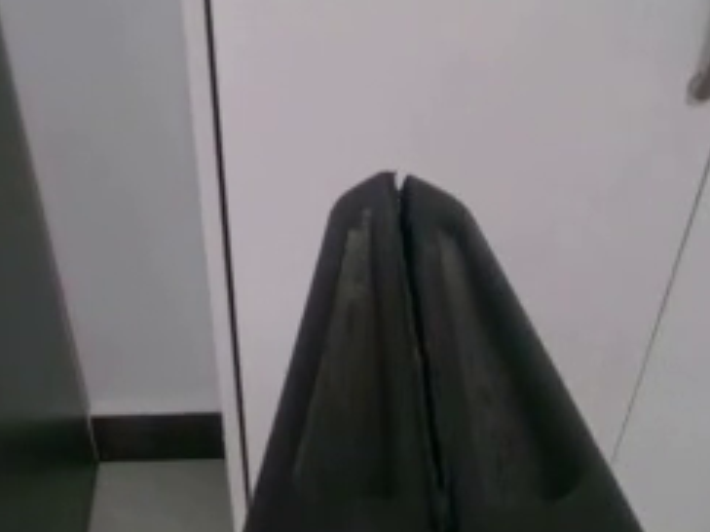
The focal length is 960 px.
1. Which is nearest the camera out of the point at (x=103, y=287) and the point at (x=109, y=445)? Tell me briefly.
The point at (x=103, y=287) is closest.
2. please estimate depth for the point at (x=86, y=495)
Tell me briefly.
98.5 centimeters, roughly.
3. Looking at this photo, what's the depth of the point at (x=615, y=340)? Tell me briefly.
About 57.8 centimeters from the camera.
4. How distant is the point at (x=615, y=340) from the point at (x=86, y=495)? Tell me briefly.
About 62.0 centimeters, straight-line.
